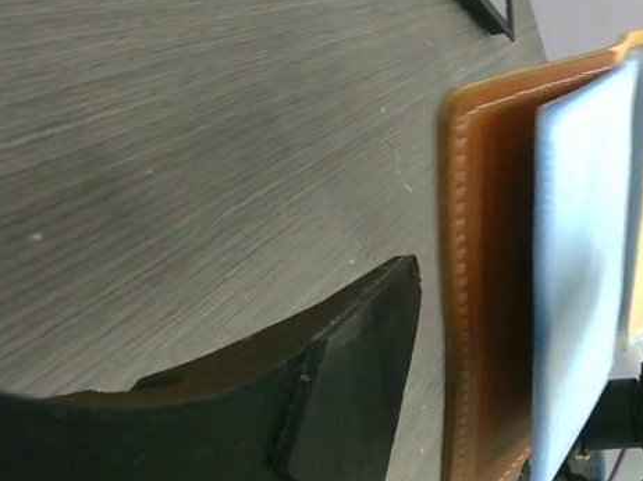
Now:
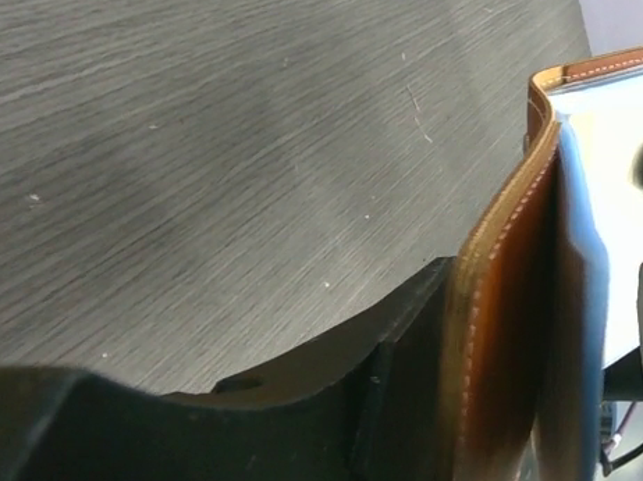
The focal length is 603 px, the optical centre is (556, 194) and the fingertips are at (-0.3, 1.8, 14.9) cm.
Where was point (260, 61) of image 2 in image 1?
[249, 113]
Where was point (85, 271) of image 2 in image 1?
[81, 309]
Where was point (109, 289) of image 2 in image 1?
[101, 329]
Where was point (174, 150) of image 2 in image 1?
[168, 194]
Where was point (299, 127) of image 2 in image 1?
[286, 175]
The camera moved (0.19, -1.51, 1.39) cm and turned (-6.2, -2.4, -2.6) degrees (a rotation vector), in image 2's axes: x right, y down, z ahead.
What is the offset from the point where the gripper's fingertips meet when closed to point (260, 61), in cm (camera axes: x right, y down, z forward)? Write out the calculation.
In image 1: (249, 113)
Lens distortion: small
Corrected for the turn = (249, 113) rotated by (6.2, 2.4, 2.6) degrees = (279, 34)
Shift in y = 34 - 61 = -27 px
Pixels from centre = 34 - 194 = -160 px
Depth = (focal length · move down - pixels from centre · move ahead) / shift = (603 · (-1.51) - (-160) · 1.39) / (-27) = (-910.53 - (-222.4)) / (-27) = -688.13 / (-27) = 25.5 cm
Right of the camera = (x - centre x) · depth / focal length = (260 - 556) · 25.5 / 603 = -12.5 cm
Down from the camera = (y - centre y) · depth / focal length = (61 - 194) · 25.5 / 603 = -5.6 cm
Offset = (right, down, depth) - fingertips = (-12.5, -5.6, 25.5) - (-0.3, 1.8, 14.9) = (-12.2, -7.4, 10.6) cm
Would closing now pinch that exact spot? no
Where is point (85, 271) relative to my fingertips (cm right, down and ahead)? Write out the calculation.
In image 1: (81, 309)
Lens distortion: small
Corrected for the turn = (81, 309) rotated by (6.2, 2.4, 2.6) degrees = (123, 220)
Shift in y = 220 - 271 = -51 px
Pixels from centre = 220 - 194 = 26 px
Depth = (focal length · move down - pixels from centre · move ahead) / shift = (603 · (-1.51) - 26 · 1.39) / (-51) = (-910.53 - 36.14) / (-51) = -946.67 / (-51) = 18.6 cm
Right of the camera ≈ -14.7 cm
Down from the camera ≈ 2.4 cm
Offset = (right, down, depth) - fingertips = (-14.7, 2.4, 18.6) - (-0.3, 1.8, 14.9) = (-14.4, 0.6, 3.7) cm
Would closing now pinch that exact spot? no
